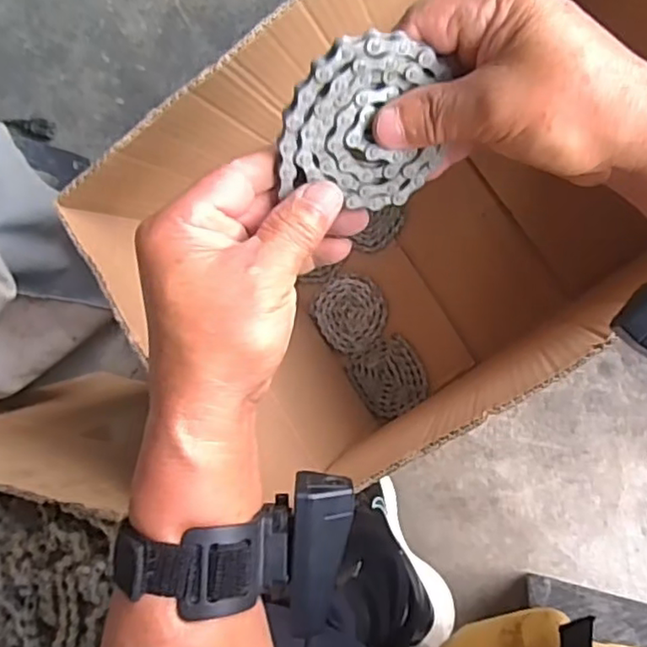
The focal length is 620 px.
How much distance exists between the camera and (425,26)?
0.251 meters

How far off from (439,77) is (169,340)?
165mm

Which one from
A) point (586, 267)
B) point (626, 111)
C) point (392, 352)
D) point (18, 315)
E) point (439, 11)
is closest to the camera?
point (626, 111)

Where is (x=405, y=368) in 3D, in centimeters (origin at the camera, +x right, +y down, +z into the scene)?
(10.4, 5.5, 76.8)

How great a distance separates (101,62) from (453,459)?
0.723 metres

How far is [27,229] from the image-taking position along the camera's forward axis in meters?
0.630

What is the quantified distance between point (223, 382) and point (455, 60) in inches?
6.91

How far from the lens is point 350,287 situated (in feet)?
2.571

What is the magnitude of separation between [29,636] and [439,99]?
51.2 cm

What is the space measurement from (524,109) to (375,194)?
0.298 feet

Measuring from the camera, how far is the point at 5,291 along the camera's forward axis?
58.2 centimetres

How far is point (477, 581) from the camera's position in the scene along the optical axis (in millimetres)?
777

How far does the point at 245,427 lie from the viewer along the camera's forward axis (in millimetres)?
289

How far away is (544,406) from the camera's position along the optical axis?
2.444 feet

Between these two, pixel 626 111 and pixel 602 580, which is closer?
pixel 626 111

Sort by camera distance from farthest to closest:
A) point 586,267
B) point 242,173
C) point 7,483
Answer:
point 586,267, point 7,483, point 242,173

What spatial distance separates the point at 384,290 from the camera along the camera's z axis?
775mm

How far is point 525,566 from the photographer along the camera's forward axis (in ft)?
2.499

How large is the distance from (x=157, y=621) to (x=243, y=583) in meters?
0.035

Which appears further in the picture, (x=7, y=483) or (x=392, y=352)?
(x=392, y=352)

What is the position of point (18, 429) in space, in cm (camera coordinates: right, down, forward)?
(-28.8, 9.9, 63.6)

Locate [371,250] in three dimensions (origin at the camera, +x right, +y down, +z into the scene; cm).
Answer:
(6.3, -9.4, 77.4)

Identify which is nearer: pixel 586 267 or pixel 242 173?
pixel 242 173
